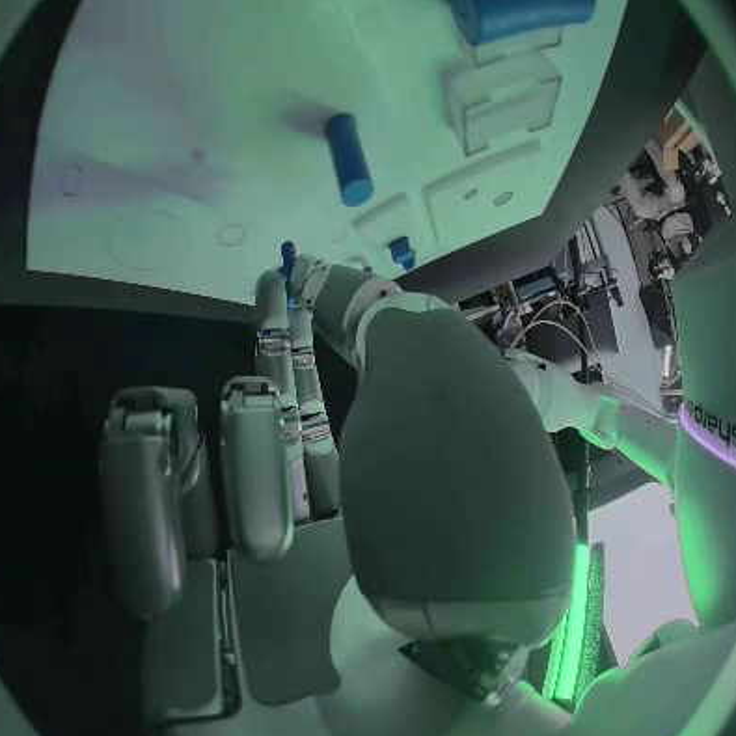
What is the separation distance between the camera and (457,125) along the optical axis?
0.416 ft

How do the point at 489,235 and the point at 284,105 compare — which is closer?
the point at 284,105

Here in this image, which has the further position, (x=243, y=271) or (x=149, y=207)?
(x=243, y=271)

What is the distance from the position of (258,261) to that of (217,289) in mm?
57

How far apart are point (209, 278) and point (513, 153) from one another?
0.290 metres

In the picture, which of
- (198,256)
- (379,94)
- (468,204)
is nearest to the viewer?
(379,94)

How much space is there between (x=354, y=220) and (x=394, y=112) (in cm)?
9.8

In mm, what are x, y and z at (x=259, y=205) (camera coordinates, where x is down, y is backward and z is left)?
(-88, -147, 72)

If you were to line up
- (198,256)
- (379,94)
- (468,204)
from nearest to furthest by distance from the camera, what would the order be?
1. (379,94)
2. (198,256)
3. (468,204)

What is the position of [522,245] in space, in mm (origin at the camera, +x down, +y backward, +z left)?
(-188, -411, -297)

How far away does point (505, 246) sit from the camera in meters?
0.400

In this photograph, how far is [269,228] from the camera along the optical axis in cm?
17.6

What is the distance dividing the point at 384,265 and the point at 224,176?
0.232 m

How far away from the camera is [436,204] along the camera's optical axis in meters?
0.213

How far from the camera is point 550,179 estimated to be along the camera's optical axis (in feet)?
0.697

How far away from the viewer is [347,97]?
0.316ft

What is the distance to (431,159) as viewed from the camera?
16.6 cm

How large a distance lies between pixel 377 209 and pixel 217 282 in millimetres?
164

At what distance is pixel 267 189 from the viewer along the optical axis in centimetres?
13.6

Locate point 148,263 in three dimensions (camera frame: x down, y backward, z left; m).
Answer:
(-0.069, -0.151, 0.179)

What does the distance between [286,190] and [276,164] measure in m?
0.024

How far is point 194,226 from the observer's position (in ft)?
0.482

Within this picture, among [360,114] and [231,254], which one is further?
[231,254]
